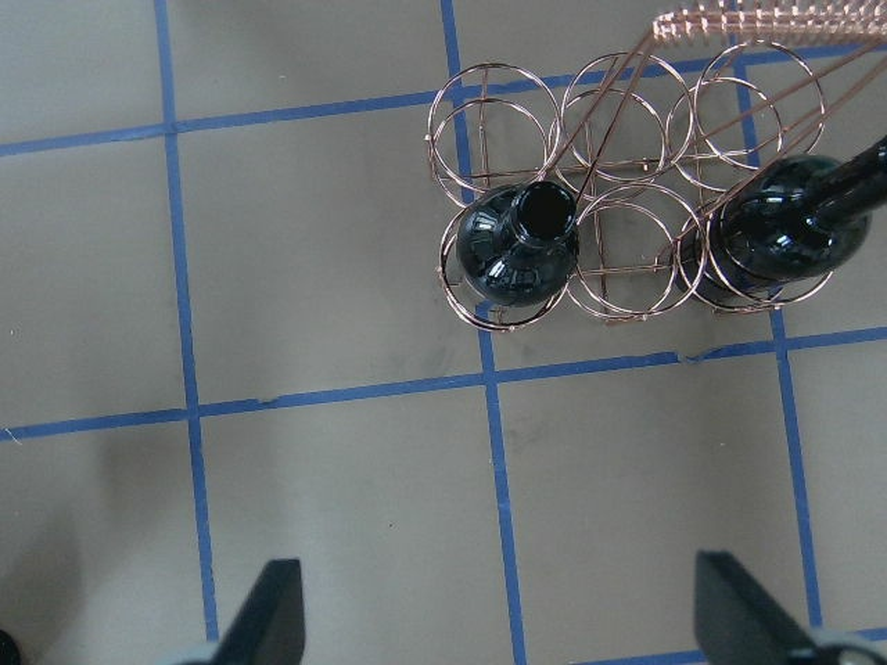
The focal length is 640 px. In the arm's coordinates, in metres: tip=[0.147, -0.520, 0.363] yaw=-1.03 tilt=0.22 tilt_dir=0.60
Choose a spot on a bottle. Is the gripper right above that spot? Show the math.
Bottle: at (528, 270)
Going straight down, the gripper lands at: (470, 453)
Error right in the picture ≈ 0.031 m
Error up in the picture ≈ 0.111 m
Picture right, in the arm's axes = (cos(yaw), sin(yaw)) = (cos(-1.03), sin(-1.03)) = (0.515, -0.857)
Picture up, in the arm's axes = (-sin(yaw), cos(yaw)) = (0.857, 0.515)
Move = error right · picture right + error up · picture up = 0.031 · (0.515, -0.857) + 0.111 · (0.857, 0.515) = (0.111, 0.031) m
Goal = tip + move = (0.147, -0.520) + (0.111, 0.031) = (0.258, -0.489) m
Length of the move = √(0.111² + 0.031²) = 0.115 m
Lined up (within 0.02 m)? 0.115 ≥ 0.02, so no
